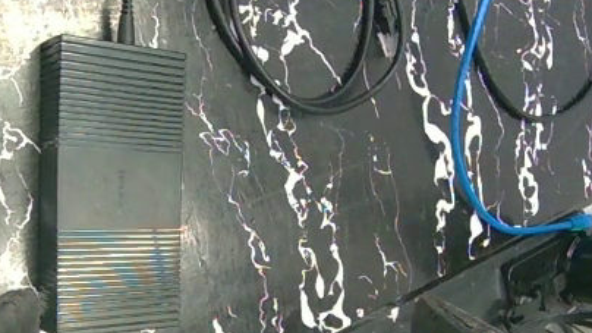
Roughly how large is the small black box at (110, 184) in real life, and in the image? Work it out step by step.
Real size ≈ 13.7 cm
Opposite edges: (109, 332), (112, 43)
Size in pixels = √((112 − 109)² + (332 − 43)²) = 289 px
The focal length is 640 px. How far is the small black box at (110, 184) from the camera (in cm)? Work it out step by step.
Distance from the camera = focal length × real size / size in pixels = 640 × 13.7 / 289 = 30.3 cm
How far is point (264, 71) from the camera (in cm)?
37.3
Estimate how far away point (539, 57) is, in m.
0.531
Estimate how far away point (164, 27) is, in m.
0.340
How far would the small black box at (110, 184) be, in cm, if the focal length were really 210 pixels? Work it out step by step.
Distance from the camera = focal length × real size / size in pixels = 210 × 13.7 / 289 = 10.0 cm
